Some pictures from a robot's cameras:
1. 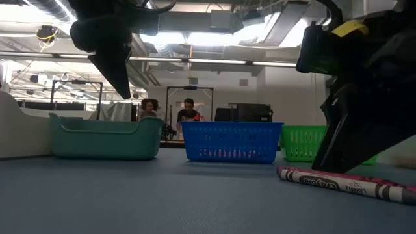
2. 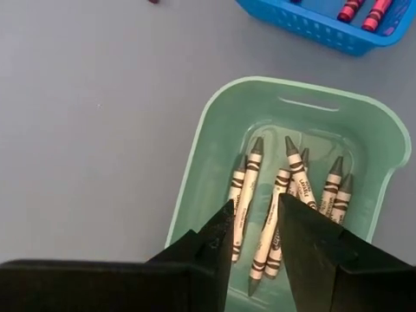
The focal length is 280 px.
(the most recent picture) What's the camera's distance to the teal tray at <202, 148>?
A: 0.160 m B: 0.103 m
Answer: A
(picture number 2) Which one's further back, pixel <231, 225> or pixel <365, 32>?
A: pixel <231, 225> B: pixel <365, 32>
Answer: B
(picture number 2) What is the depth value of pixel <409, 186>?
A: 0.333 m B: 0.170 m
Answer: B
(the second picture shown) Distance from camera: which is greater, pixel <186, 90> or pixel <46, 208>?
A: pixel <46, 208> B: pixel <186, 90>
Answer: A
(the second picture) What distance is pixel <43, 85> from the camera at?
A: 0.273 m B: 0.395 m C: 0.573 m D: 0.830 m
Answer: A
